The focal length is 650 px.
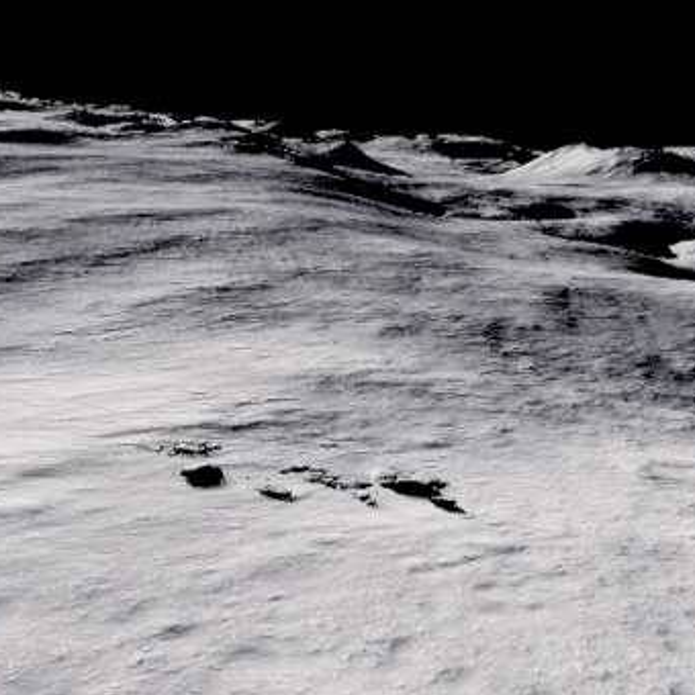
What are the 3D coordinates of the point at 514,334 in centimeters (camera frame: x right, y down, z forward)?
(1281, -96, 4831)

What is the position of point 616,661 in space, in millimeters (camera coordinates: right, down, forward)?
(4186, 4867, 9697)

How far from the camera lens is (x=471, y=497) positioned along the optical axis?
1827 cm

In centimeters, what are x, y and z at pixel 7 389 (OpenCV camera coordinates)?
(-1467, 186, 3102)

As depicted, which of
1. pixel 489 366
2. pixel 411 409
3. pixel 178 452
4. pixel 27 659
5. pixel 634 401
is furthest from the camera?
pixel 489 366

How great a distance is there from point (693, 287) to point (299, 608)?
74276 millimetres

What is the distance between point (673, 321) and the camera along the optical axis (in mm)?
55262

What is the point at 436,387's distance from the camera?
109ft

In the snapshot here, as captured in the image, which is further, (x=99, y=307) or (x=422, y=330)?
(x=99, y=307)

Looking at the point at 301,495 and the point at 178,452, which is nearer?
the point at 301,495

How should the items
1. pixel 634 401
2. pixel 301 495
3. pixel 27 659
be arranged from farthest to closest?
pixel 634 401 > pixel 301 495 > pixel 27 659

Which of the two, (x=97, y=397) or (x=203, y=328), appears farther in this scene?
(x=203, y=328)

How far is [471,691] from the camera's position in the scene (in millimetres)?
8842

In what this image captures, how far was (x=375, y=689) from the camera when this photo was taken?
8.86 meters

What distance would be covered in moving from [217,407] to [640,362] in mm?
31239

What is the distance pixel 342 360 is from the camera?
37.4 meters

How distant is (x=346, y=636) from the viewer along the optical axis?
10.2 meters

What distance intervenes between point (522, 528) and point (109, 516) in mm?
9402

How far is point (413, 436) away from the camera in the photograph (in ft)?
83.1

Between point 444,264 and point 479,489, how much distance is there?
177 feet

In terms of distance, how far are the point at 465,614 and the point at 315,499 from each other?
672 cm

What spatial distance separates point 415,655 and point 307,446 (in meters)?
13.6

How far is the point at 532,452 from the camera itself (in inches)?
961
